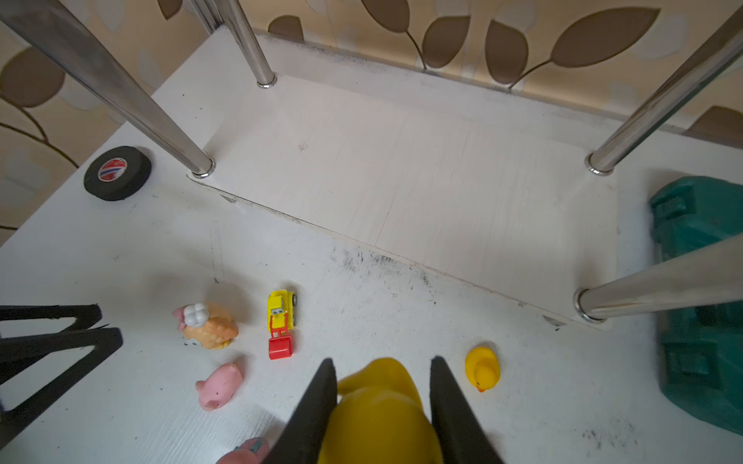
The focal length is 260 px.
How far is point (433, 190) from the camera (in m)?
0.30
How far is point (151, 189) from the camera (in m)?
0.42
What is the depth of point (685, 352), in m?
0.25
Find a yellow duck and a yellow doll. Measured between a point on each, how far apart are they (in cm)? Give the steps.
Yellow duck: at (482, 367), depth ≈ 26.3 cm
Yellow doll: at (378, 414), depth ≈ 7.5 cm
Difference across the image ≈ 13.4 cm
Depth difference = 26.3 - 7.5 = 18.8 cm
Total distance = sqrt(difference across the image^2 + depth difference^2) = sqrt(13.4^2 + 18.8^2) = 23.1 cm
